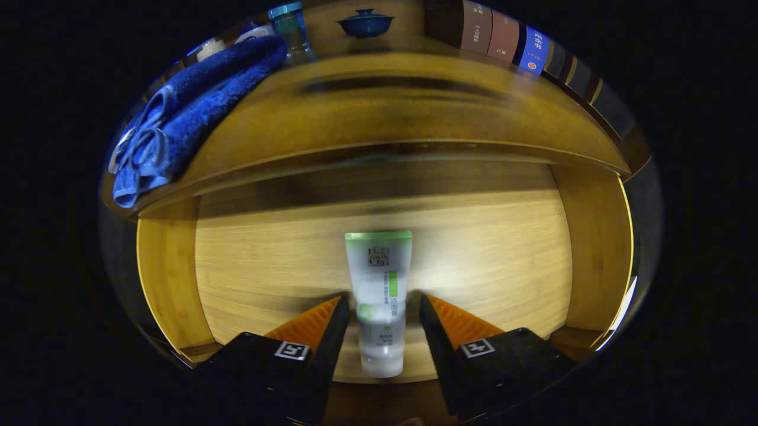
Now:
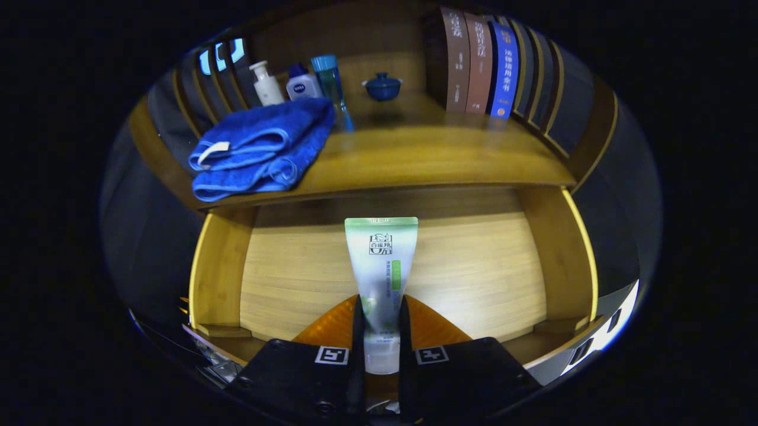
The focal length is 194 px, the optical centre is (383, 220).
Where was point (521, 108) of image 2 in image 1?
[553, 69]
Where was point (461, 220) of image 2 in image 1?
[485, 199]
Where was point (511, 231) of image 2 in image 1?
[543, 216]
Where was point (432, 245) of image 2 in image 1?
[443, 236]
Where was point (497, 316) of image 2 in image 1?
hidden
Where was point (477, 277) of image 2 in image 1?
[503, 284]
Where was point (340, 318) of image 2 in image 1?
on the gripper
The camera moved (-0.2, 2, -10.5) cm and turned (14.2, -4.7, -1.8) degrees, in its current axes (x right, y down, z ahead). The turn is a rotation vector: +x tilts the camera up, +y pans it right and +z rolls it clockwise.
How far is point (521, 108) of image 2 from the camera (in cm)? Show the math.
In image 1: (553, 69)
Lens distortion: too large to triangulate
Estimated depth ≈ 21.4 cm
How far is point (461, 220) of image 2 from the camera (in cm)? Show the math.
In image 1: (485, 199)
Lens distortion: too large to triangulate
Estimated depth ≈ 26.2 cm
